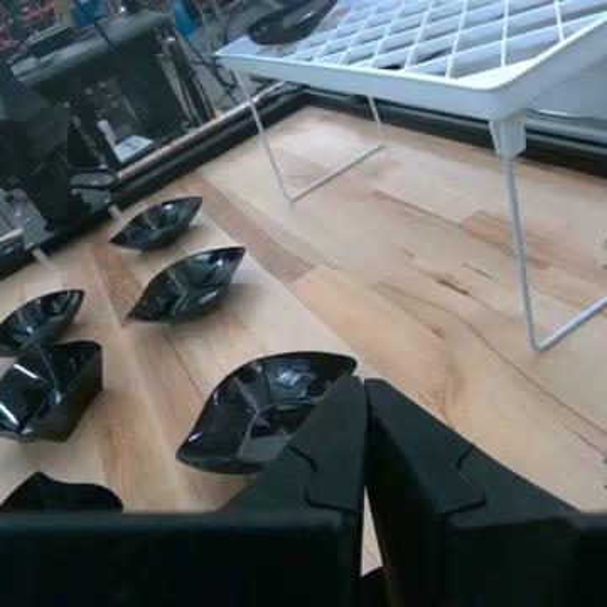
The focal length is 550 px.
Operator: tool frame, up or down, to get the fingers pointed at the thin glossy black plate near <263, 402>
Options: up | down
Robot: down
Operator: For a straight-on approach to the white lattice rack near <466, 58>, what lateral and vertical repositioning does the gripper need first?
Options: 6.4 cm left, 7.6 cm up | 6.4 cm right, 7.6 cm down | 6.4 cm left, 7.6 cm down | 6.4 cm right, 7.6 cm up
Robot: 6.4 cm right, 7.6 cm up
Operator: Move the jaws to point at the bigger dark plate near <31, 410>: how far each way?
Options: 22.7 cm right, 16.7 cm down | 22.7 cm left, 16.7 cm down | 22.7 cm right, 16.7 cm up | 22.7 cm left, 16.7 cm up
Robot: 22.7 cm left, 16.7 cm down
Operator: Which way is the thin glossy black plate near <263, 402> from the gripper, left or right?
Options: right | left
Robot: left
